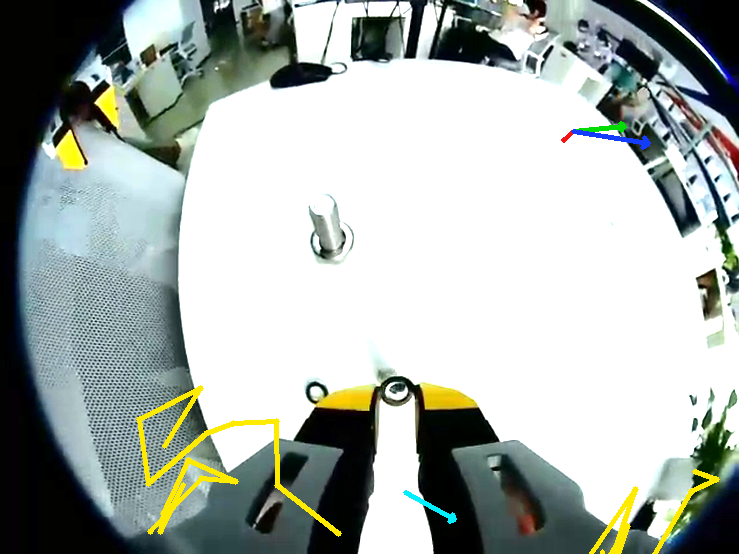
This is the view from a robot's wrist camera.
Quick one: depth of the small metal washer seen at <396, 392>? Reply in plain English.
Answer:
11.9cm from the camera.
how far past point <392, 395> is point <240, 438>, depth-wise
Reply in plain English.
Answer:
Looks like 3.3cm.
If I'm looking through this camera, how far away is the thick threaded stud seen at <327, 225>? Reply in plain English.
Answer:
Looks like 16.1cm.
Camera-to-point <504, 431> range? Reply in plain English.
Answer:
Roughly 17.1cm.
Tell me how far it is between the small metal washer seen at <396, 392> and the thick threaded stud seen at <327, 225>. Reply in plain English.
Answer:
Looks like 11.4cm.
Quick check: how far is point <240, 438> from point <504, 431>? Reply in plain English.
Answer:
Roughly 23.5cm in a straight line.
